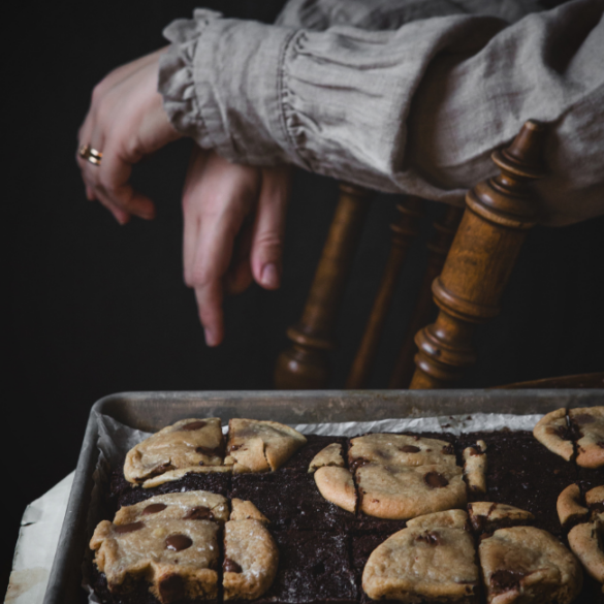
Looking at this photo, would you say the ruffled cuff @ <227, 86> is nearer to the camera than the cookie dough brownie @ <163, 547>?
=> no
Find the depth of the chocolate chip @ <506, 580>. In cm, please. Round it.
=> around 44cm
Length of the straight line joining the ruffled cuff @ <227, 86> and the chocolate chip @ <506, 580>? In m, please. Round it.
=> around 0.35m
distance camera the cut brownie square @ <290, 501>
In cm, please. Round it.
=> around 48cm
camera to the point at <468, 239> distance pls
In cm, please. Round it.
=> around 53cm
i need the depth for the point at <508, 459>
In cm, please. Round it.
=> around 51cm
